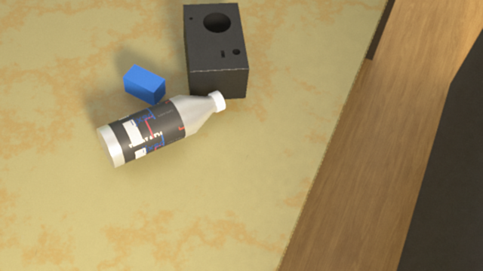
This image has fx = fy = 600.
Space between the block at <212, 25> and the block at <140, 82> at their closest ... 36 millimetres
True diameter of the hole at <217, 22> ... 44 millimetres
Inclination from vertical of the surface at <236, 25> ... 90 deg
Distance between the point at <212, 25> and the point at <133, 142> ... 255 millimetres
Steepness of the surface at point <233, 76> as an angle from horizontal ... 90 deg
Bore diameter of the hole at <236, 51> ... 12 millimetres
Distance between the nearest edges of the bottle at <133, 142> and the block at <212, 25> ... 9 millimetres
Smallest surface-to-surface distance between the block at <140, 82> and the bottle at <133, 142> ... 24 millimetres
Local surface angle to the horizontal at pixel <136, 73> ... 0 deg
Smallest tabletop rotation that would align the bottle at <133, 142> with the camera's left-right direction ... 30 deg
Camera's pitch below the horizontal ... 56 deg
